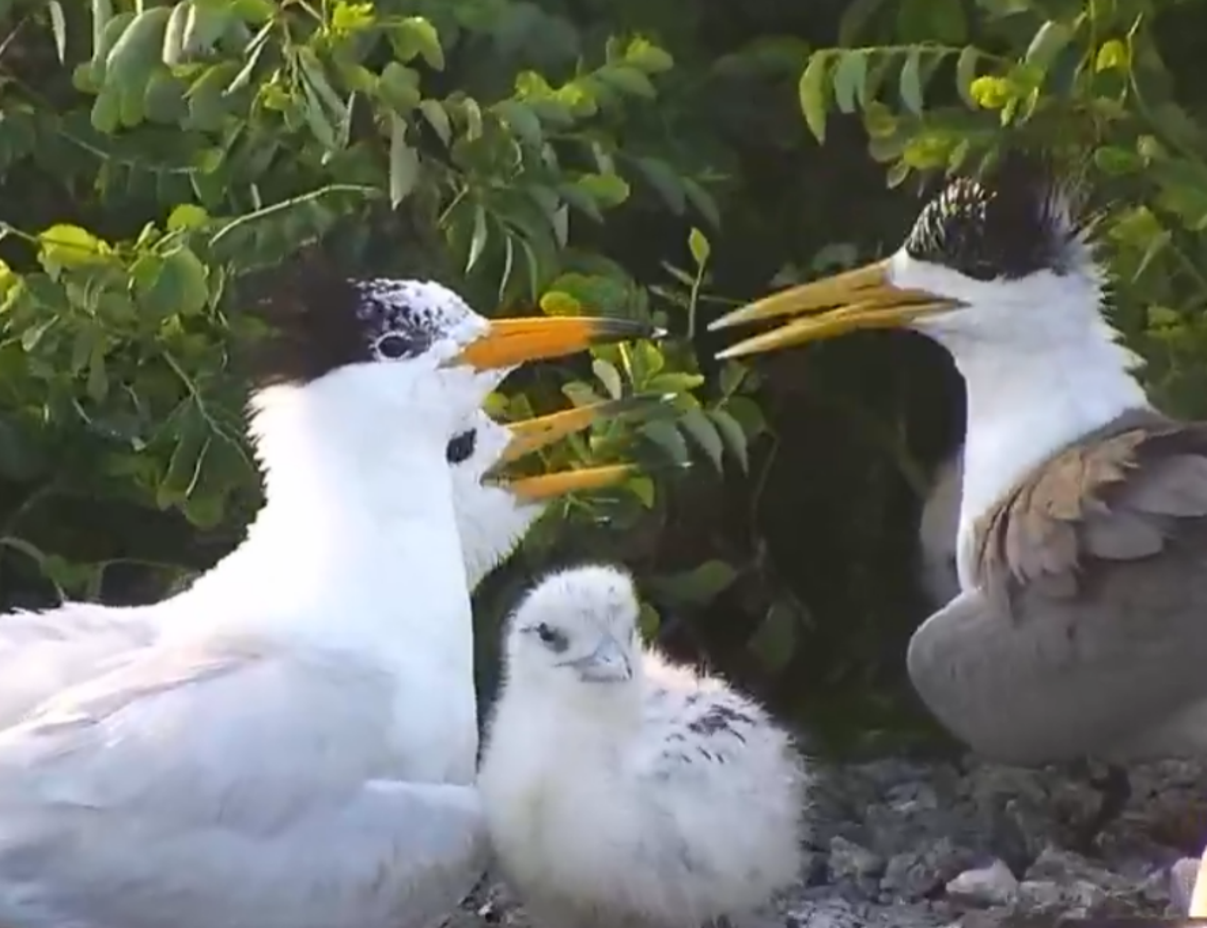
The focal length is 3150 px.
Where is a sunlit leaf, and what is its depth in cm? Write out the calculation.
Pixel: (814, 93)
Endpoints: (814, 136), (816, 52)
Span in the image = sqrt((816 - 814)**2 + (136 - 52)**2) = 84 px
Real span ~ 2.4 cm
Depth = focal length * real span / span in the image = 3150 * 2.4 / 84 = 90.0 cm
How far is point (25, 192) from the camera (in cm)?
89.6
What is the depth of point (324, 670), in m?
0.826
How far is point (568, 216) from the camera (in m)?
0.896
